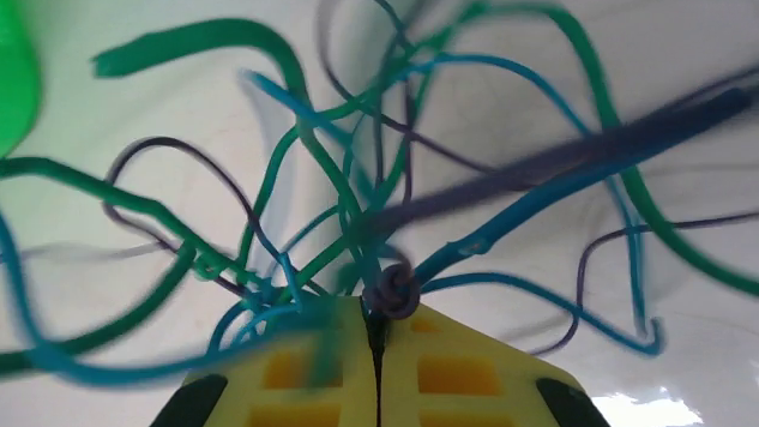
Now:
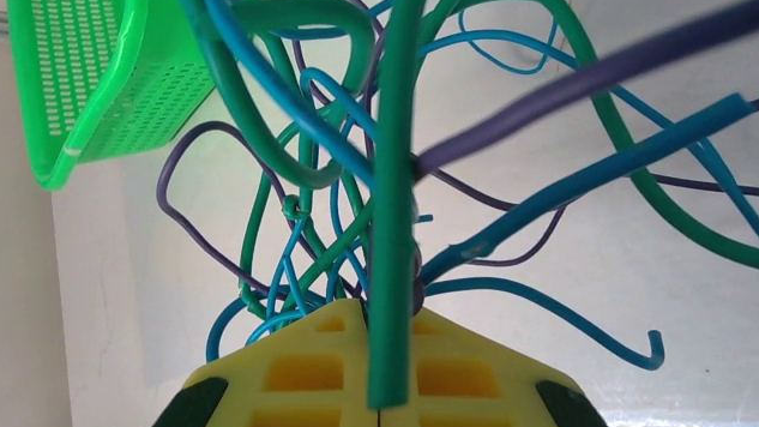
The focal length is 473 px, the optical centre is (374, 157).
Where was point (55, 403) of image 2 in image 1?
out of view
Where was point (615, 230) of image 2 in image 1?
hidden
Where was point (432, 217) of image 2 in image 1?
hidden
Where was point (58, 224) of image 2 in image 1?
out of view
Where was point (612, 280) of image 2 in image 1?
hidden
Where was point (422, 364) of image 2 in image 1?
on the gripper
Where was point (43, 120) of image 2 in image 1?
out of view
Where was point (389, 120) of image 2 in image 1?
moved
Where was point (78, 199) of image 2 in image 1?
out of view
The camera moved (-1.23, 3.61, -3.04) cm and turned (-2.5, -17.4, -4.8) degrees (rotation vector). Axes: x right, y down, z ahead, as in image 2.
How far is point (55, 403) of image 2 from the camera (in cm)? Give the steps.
Same point in image 1: out of view, so can't triangulate
Estimated depth ≈ 69.5 cm
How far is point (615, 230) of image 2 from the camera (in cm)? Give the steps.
Same point in image 1: hidden, so can't triangulate
Estimated depth ≈ 17.2 cm
